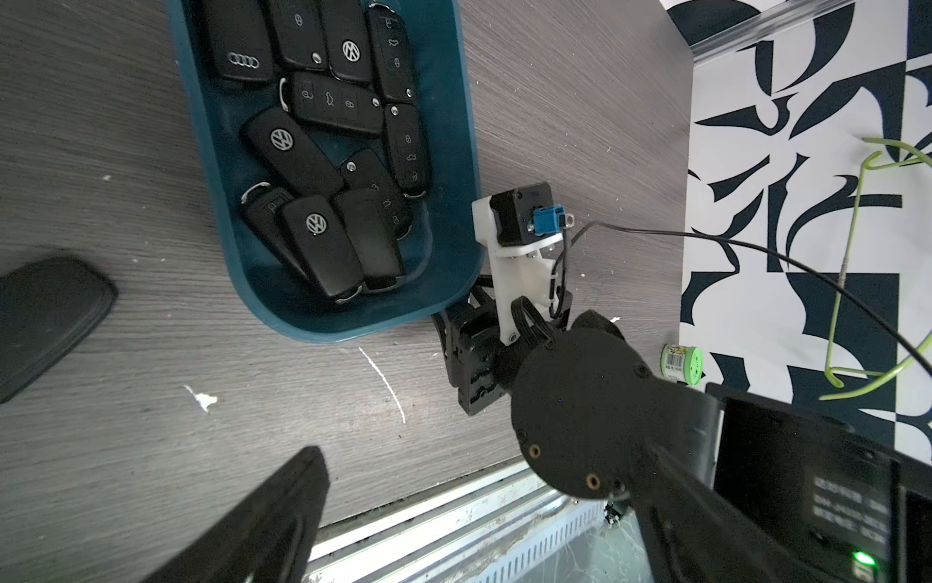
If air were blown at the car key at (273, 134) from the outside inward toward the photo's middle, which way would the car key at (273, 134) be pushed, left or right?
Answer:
right
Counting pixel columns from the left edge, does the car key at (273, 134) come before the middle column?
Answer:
yes
